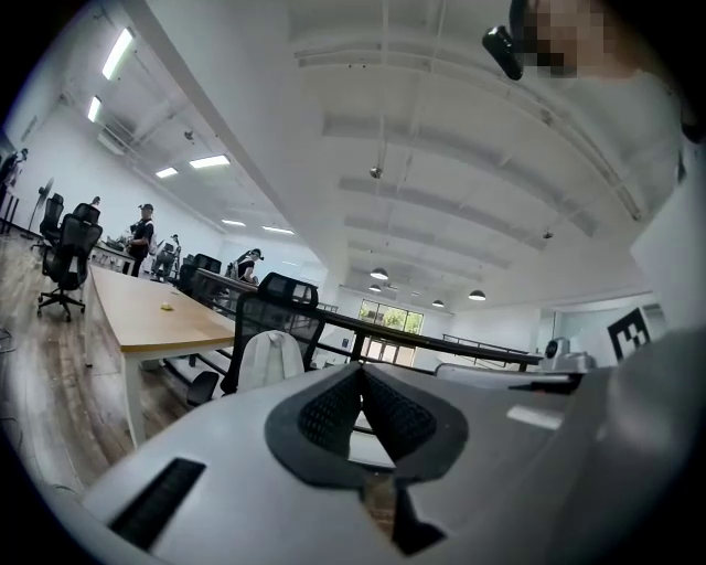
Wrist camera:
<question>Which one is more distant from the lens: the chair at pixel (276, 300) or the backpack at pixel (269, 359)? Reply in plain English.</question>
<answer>Seen from the camera, of the chair at pixel (276, 300) and the backpack at pixel (269, 359) the further one is the chair.</answer>
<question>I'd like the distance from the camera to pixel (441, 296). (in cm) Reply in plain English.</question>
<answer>The distance between the lens and pixel (441, 296) is 691.8 cm.</answer>
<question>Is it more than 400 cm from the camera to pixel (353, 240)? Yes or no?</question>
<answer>yes</answer>
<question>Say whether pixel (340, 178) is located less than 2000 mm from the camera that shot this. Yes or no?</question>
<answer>no</answer>
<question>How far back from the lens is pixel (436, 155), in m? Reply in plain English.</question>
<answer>The z-distance from the camera to pixel (436, 155) is 2.012 m.</answer>
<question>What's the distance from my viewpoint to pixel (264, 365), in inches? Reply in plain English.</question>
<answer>The estimated depth of pixel (264, 365) from the camera is 24.1 in.</answer>
